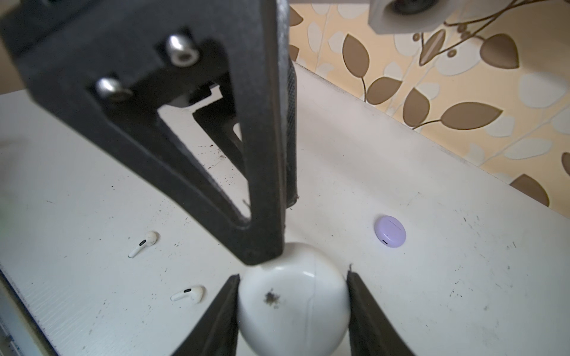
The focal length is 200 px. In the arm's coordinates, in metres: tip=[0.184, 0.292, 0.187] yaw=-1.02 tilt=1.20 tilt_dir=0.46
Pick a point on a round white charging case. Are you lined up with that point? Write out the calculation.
Round white charging case: at (293, 307)
Going straight down, the gripper lands at: (289, 286)
Gap right in the image ≈ -0.001 m
Gap up in the image ≈ -0.010 m
Image right, in the arm's axes = (cos(yaw), sin(yaw)) = (cos(-1.02), sin(-1.02)) = (0.523, -0.852)
Image up, in the arm's axes = (-sin(yaw), cos(yaw)) = (0.852, 0.523)
Move = gap right × image right + gap up × image up = -0.001 × (0.523, -0.852) + (-0.010) × (0.852, 0.523) = (-0.009, -0.004) m
Goal = tip + move = (0.184, 0.292) + (-0.009, -0.004) = (0.175, 0.288) m
Length of the move = √((-0.009)² + (-0.004)²) = 0.010 m
Lined up (within 0.02 m)? 0.010 < 0.02, so yes
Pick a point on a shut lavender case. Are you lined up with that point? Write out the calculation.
Shut lavender case: at (389, 230)
Going straight down, the gripper lands at: (289, 286)
Gap right in the image ≈ 0.200 m
Gap up in the image ≈ 0.120 m
Image right, in the arm's axes = (cos(yaw), sin(yaw)) = (cos(-1.02), sin(-1.02)) = (0.523, -0.852)
Image up, in the arm's axes = (-sin(yaw), cos(yaw)) = (0.852, 0.523)
Move = gap right × image right + gap up × image up = 0.200 × (0.523, -0.852) + 0.120 × (0.852, 0.523) = (0.207, -0.108) m
Goal = tip + move = (0.184, 0.292) + (0.207, -0.108) = (0.391, 0.184) m
Length of the move = √(0.207² + (-0.108)²) = 0.233 m
Lined up (within 0.02 m)? 0.233 ≥ 0.02, so no
